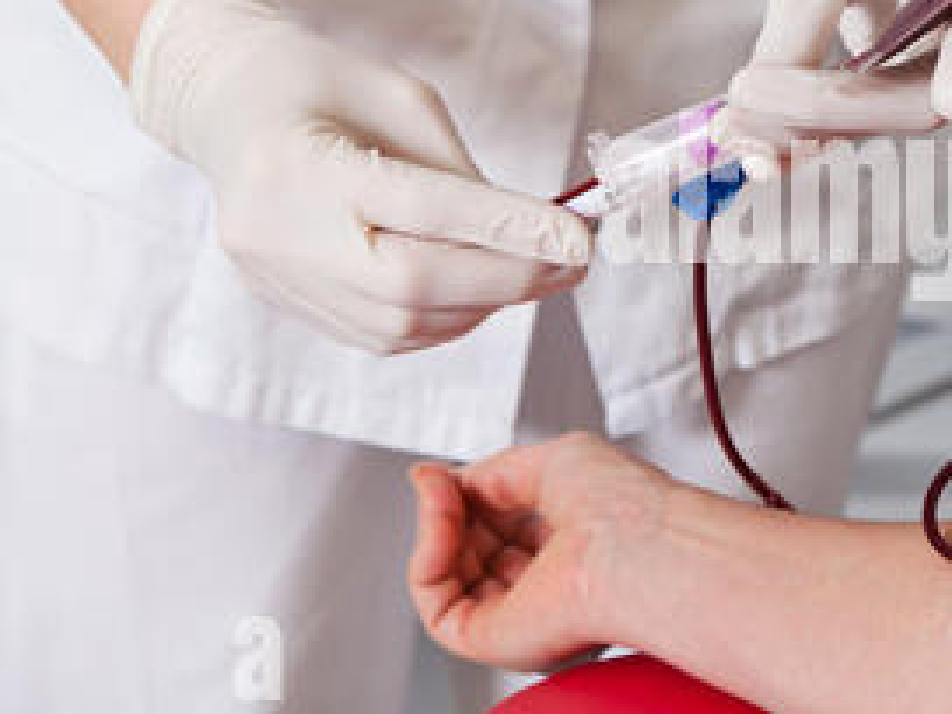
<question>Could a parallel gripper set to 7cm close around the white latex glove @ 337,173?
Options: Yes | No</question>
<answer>No</answer>
